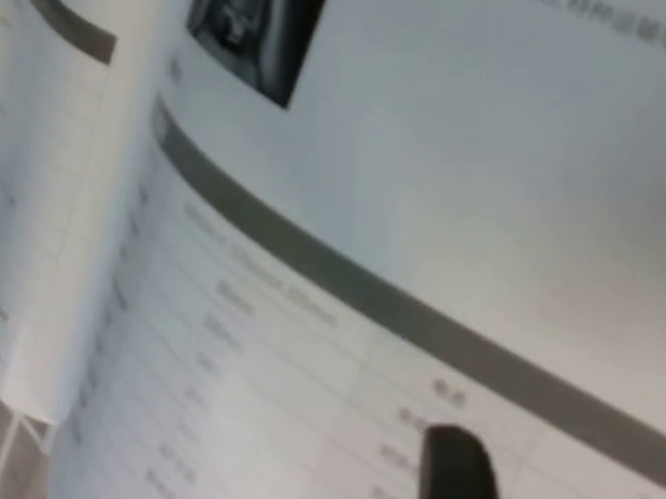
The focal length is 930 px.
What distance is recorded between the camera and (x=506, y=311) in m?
0.164

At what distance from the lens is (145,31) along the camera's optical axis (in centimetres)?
22.1

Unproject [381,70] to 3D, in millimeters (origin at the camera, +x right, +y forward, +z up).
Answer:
(9, 170, 33)

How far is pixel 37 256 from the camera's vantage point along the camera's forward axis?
0.258 m

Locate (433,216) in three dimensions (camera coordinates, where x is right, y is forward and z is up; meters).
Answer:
(0.018, 0.169, 0.006)

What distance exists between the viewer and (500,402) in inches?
6.58

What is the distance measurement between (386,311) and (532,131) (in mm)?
44

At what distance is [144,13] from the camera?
0.723 ft

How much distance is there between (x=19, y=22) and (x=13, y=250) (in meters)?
0.064

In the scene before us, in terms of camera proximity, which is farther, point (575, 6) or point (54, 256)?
point (54, 256)

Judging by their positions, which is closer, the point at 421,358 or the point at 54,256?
the point at 421,358

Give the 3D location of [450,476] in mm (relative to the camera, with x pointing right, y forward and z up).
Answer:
(13, 102, -25)

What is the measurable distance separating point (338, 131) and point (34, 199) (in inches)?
4.49

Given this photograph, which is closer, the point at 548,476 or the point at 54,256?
the point at 548,476

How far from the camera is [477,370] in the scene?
0.169 meters

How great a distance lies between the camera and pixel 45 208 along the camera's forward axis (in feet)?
0.831

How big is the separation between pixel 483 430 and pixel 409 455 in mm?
17

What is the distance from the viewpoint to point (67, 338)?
26.1cm

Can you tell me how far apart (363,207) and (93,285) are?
10.2 centimetres

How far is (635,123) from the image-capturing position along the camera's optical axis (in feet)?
0.483

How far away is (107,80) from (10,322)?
0.082 meters
